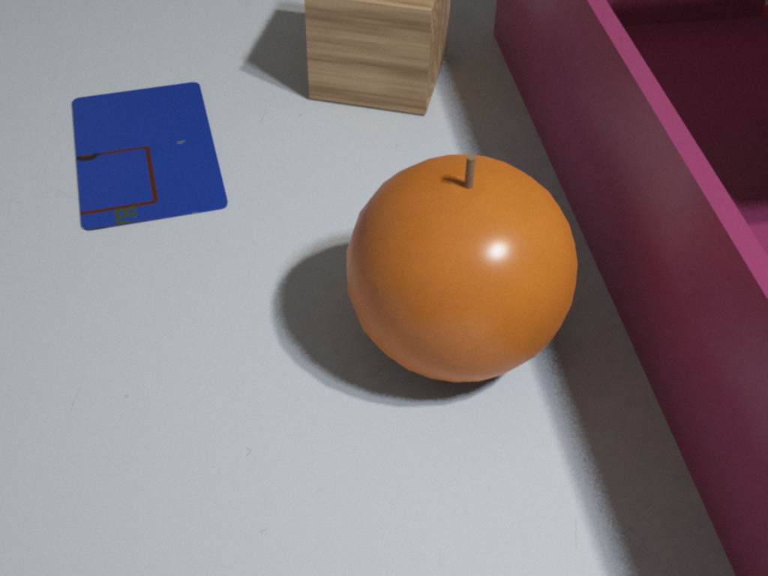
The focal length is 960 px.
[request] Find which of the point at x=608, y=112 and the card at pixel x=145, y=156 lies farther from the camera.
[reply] the card at pixel x=145, y=156
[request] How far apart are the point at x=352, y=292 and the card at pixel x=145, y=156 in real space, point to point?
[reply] roughly 5.5 inches
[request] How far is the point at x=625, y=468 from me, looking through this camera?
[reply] roughly 11.1 inches
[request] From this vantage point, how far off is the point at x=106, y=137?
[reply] roughly 15.3 inches
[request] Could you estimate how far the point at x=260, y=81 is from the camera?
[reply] roughly 16.5 inches
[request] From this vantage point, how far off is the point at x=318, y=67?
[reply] roughly 15.7 inches
